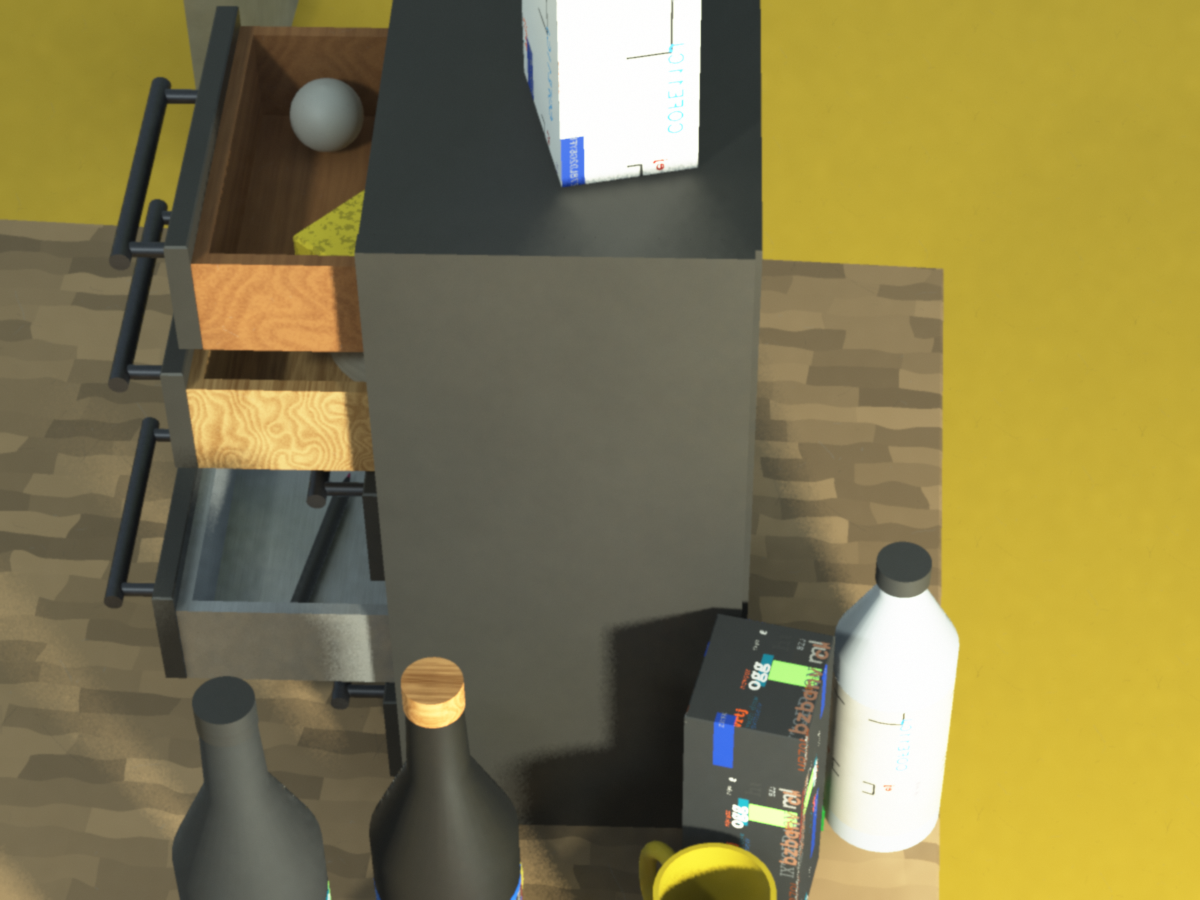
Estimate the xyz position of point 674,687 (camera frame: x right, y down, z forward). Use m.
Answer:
(0.041, 0.132, 1.572)

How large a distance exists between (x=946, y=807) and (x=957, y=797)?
0.053ft

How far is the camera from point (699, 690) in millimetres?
1481

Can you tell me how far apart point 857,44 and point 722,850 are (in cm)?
205.3

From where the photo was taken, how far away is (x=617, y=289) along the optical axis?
1364 mm

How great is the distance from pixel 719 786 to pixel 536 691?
133mm

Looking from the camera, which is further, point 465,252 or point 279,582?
point 279,582

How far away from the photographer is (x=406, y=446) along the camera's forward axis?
56.90 inches

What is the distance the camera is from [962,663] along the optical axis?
2729 mm

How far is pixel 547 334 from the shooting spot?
54.58 inches

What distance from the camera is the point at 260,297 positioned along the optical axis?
4.616ft

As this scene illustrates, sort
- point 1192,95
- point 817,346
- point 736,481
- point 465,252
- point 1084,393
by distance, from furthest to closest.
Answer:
point 1192,95, point 1084,393, point 817,346, point 736,481, point 465,252

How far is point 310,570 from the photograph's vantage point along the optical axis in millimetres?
1658

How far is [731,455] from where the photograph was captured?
56.75 inches

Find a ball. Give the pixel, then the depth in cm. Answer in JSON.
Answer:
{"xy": [326, 115], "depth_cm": 151.1}

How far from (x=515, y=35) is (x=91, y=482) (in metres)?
0.55

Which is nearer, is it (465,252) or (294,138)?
(465,252)

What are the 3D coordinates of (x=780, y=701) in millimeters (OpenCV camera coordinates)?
(94, 131, 1475)
